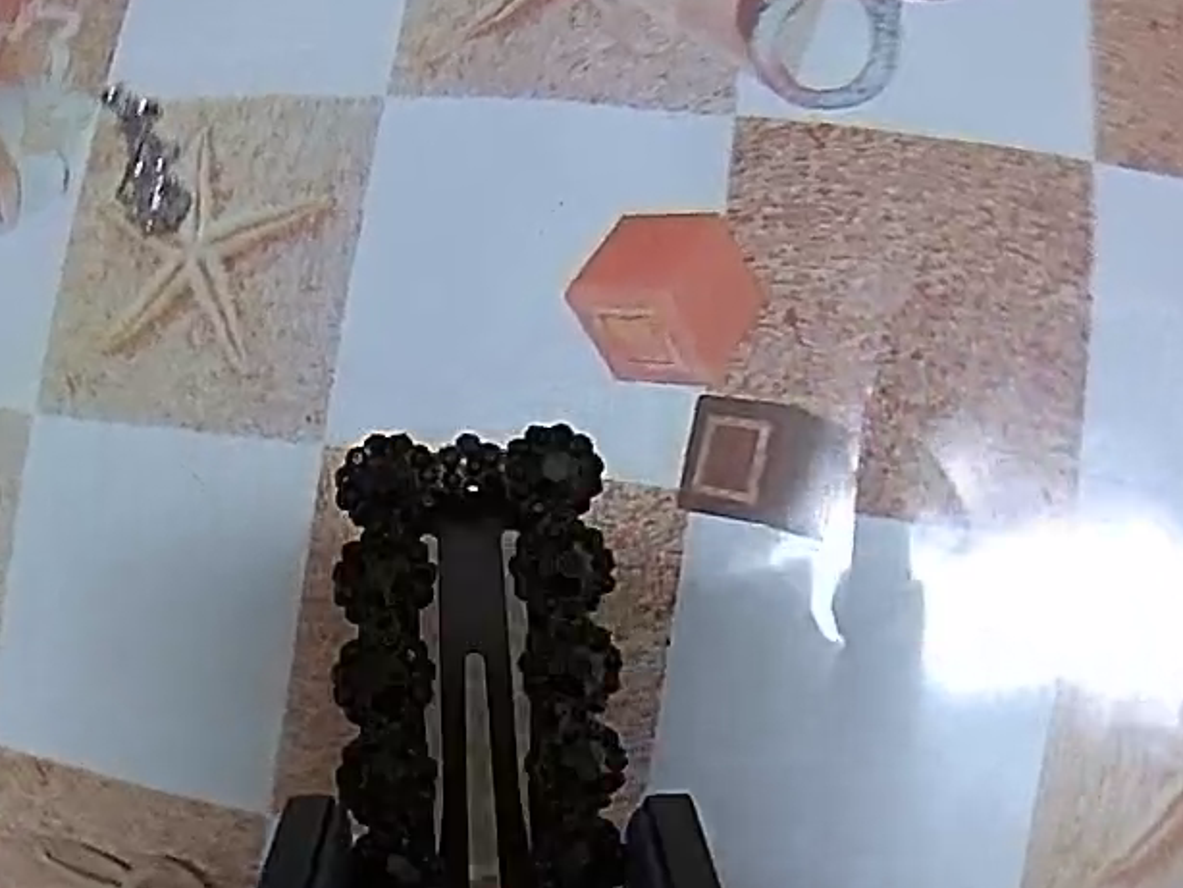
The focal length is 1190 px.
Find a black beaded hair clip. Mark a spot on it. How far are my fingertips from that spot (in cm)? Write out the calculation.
Where the fingertips would meet: at (491, 864), depth ~ 12.9 cm
Black beaded hair clip: at (486, 861), depth ~ 11.8 cm
Forward = object depth - fingertip depth = 11.8 - 12.9 = -1.1 cm
Right of the fingertips ~ -0.1 cm
Down from the fingertips ~ -0.3 cm
Distance = sqrt(forward**2 + right**2 + down**2) = sqrt((-1.1)**2 + (-0.1)**2 + (-0.3)**2) = 1.1 cm
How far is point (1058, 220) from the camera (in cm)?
17.9
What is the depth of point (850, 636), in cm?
18.3
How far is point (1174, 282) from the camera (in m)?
0.173
